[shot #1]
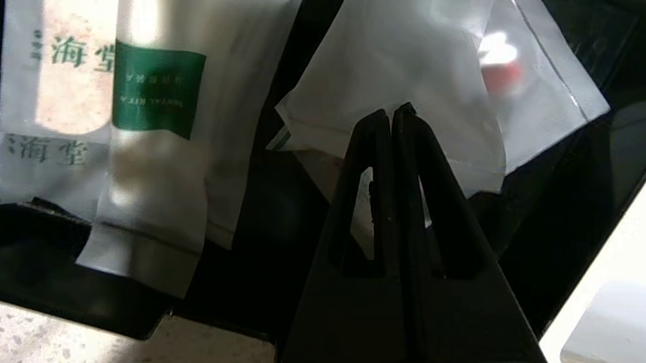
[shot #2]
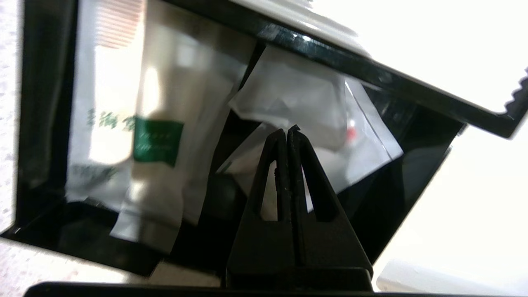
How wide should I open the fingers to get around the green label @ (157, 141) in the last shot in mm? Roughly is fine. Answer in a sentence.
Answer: Edge to edge, the green label @ (157, 141) in the last shot spans 24 millimetres.
